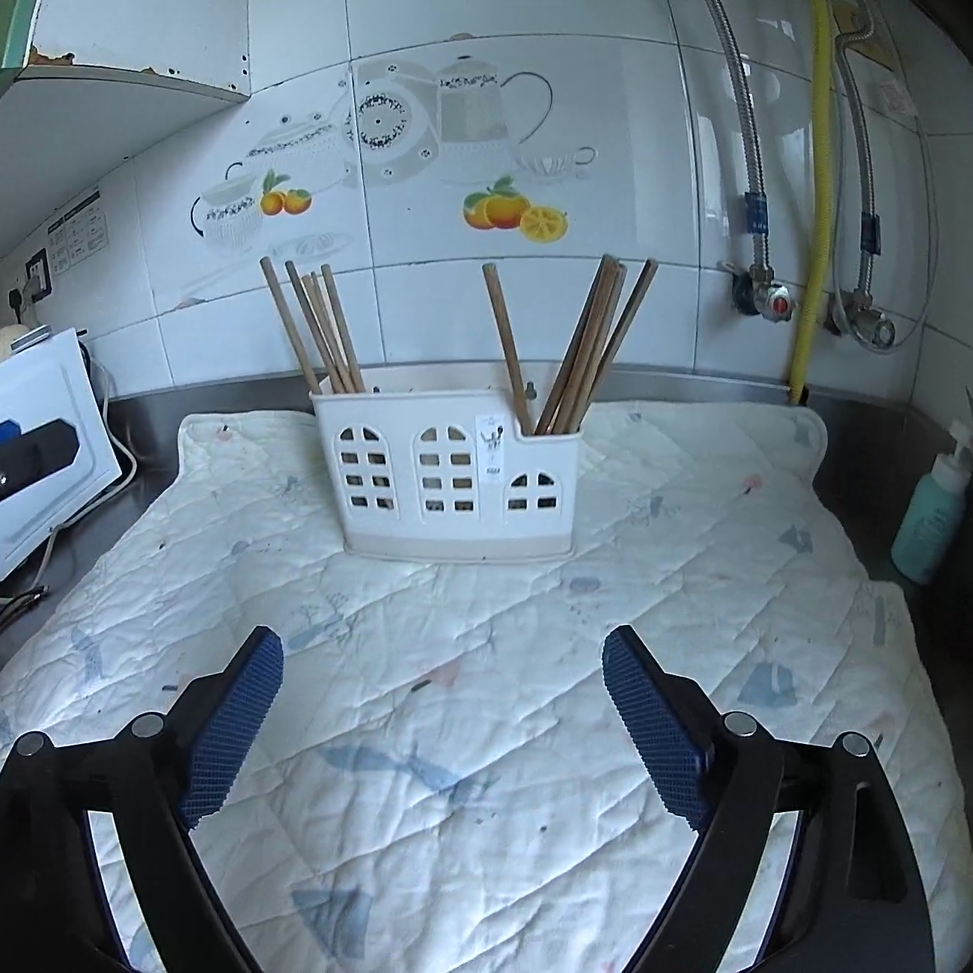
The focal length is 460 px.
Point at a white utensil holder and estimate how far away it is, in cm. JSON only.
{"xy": [434, 471], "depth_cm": 33.3}
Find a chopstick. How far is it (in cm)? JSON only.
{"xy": [268, 268], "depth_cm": 26.6}
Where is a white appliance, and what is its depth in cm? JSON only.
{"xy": [56, 373], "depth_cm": 44.1}
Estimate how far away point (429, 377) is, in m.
0.360
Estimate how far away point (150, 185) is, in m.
0.403
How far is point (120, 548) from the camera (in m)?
0.432
